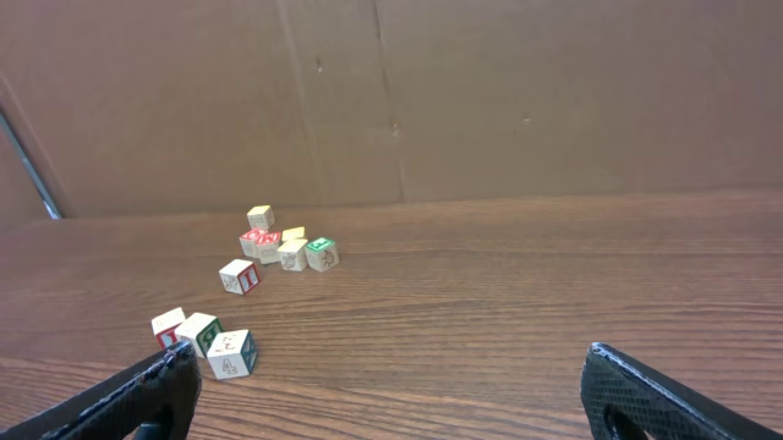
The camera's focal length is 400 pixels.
The fingertips would draw level with the cube at (240, 276) after a forward move of 326 millimetres.
The block at (233, 355) is located 295 millimetres from the end effector's fingertips.
The arm's lateral step to align the jaws with the cube at (240, 276) is 177 millimetres left.
